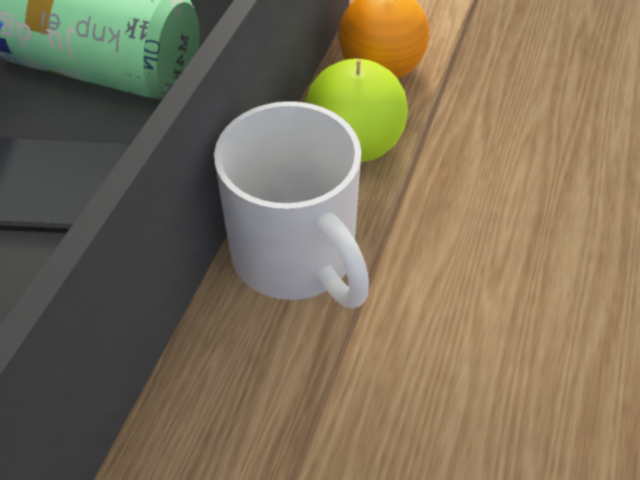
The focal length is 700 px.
### For this image, determine the depth of the mug at pixel column 293, row 171. (Unit: centimeters)
Roughly 41.9 cm.

### So how far is the mug at pixel column 293, row 171 from pixel column 83, row 45 (centimeters)?
Best guess: 16.3 cm.

### Quick one: pixel column 611, row 62 or pixel column 174, row 297, which is farther out from the camera?
Pixel column 611, row 62, I'd say.

### Pixel column 154, row 441 further away than pixel column 360, row 105? (yes/no)
No.

### How far does the camera sit from pixel column 83, row 45 (centimeters)?
I'd say 45.1 cm.

### Can you tell how far pixel column 531, row 333 is from the camera (centimeters)?
Pixel column 531, row 333 sits about 134.6 cm away.

### How far away does pixel column 275, row 338 sit from the point where this was shot (centimeters)?
About 38.5 cm from the camera.

